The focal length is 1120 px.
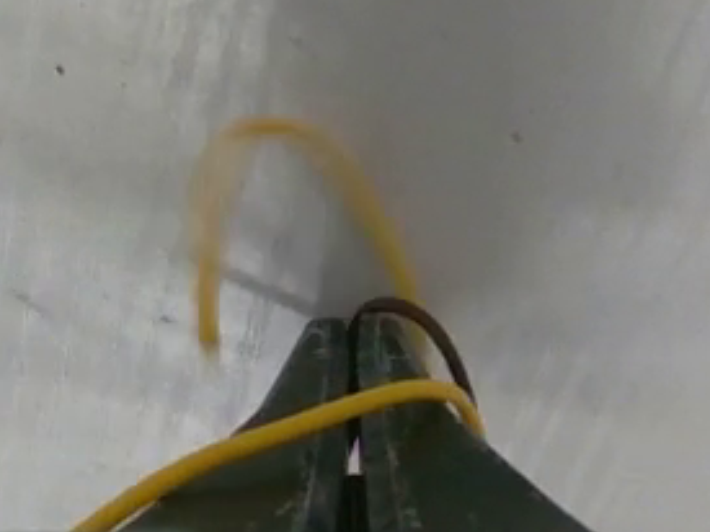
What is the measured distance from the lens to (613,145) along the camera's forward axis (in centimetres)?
12.9

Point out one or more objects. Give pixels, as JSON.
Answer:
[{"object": "yellow wire", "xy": [264, 442]}]

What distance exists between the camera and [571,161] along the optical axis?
0.430ft

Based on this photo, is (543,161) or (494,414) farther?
(494,414)

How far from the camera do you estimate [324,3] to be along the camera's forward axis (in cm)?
12.2

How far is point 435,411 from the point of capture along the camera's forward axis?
10.9 centimetres

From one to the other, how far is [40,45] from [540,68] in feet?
0.190

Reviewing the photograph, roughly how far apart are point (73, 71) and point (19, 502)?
0.079 metres

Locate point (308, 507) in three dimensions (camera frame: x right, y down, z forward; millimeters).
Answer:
(-4, 18, 86)

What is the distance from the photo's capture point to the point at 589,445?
0.158 metres

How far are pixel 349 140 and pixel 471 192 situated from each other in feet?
0.053

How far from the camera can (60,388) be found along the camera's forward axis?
0.533ft

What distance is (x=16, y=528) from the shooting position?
0.597ft

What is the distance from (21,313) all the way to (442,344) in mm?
58

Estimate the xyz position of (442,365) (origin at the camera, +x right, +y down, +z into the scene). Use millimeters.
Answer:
(12, 13, 152)

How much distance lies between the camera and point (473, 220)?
138mm

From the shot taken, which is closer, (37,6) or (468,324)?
(37,6)
